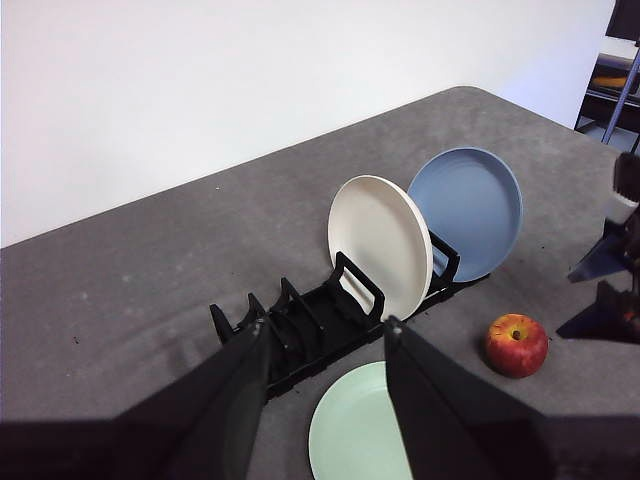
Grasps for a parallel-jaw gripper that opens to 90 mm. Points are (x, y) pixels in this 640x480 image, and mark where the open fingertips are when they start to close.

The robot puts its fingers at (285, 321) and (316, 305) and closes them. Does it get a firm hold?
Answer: Yes

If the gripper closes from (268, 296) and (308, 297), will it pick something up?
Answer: Yes

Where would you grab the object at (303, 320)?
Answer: [[268, 336], [320, 312]]

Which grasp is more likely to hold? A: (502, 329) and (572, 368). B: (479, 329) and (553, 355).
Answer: B

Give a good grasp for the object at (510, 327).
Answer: [[479, 331], [552, 364]]

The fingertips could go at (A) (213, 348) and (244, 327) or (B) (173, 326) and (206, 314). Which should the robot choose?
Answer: A

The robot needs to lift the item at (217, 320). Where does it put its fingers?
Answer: [[213, 339], [236, 325]]

